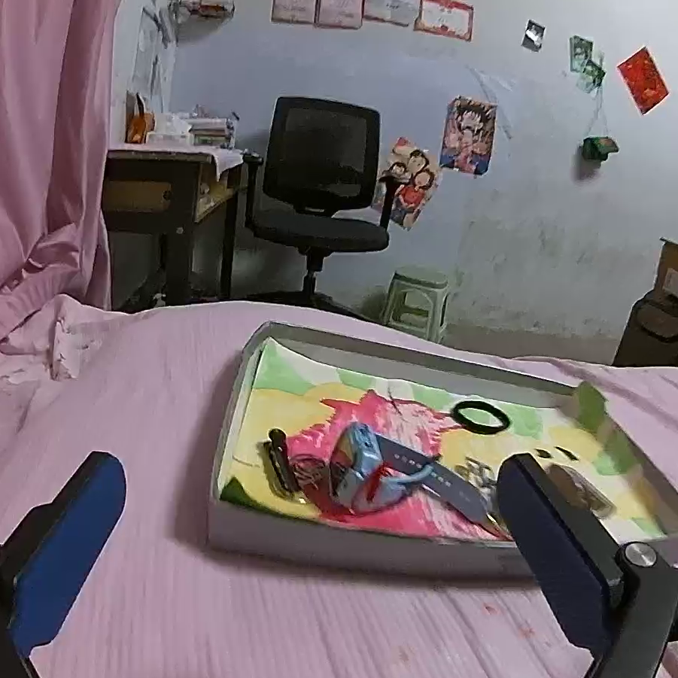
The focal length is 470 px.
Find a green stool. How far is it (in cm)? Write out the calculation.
Pixel: (417, 300)
Endpoints: (386, 298), (446, 308)
Apparent span = √((446 − 386)² + (308 − 298)²) = 61 px
True span ≈ 25.7 cm
Distance from the camera = focal length × true span ÷ apparent span = 470 × 25.7 ÷ 61 = 198.0 cm
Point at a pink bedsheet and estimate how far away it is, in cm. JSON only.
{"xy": [166, 670], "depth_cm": 13.6}
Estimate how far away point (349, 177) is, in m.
1.784
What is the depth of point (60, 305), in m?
0.655
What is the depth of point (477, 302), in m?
2.215
